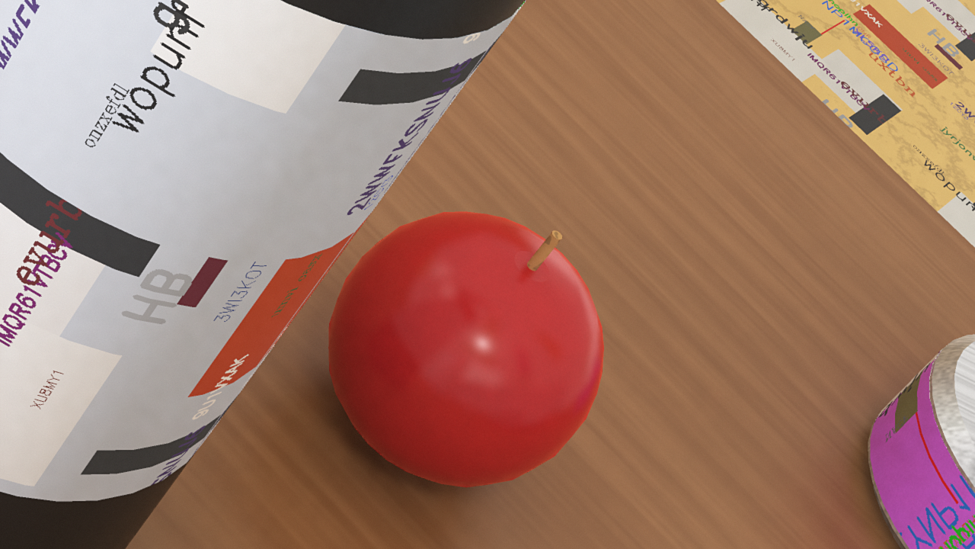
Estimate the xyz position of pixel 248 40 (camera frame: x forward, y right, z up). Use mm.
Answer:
(349, -34, 34)

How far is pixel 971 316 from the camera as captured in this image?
0.709 meters

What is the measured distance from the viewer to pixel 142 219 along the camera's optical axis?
37.1 cm

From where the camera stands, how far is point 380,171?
0.385m

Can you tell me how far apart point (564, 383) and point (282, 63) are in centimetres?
17.0

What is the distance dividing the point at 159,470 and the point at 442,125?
0.721ft

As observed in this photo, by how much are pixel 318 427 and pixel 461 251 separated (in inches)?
2.11

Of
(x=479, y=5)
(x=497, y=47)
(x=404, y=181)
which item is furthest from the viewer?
(x=497, y=47)

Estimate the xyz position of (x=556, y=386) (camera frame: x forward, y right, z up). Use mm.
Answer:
(505, 14, -23)

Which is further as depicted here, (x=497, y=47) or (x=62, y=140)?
(x=497, y=47)

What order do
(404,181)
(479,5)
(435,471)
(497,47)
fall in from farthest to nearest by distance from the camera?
1. (497,47)
2. (404,181)
3. (435,471)
4. (479,5)

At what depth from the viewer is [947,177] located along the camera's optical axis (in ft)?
8.031

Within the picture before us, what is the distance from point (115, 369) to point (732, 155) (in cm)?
33.5

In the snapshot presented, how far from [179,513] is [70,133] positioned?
14.3cm

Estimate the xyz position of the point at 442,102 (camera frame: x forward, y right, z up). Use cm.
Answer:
(38.1, -0.7, 2.7)

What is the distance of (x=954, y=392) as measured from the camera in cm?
60.7

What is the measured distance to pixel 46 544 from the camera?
42.7 centimetres

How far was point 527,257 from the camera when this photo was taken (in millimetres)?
512

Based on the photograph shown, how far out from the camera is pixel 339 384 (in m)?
0.516

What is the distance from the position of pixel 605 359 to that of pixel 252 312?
214 millimetres

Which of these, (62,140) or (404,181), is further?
(404,181)

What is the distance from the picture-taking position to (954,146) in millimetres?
2503

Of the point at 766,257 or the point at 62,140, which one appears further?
the point at 766,257
